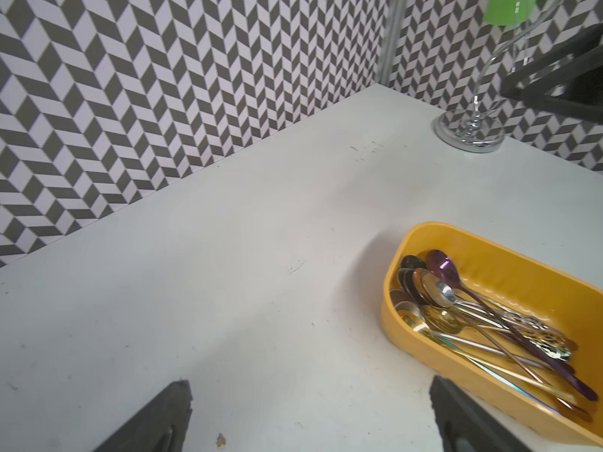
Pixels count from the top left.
How far left/right must the TCP travel to sit in line with the purple spoon at (440, 264) (cm)?
=> right by 19.4
How far forward, along the gripper's axis, is the purple spoon at (440, 264) from the tips of the jaws (cm)?
=> 22.0
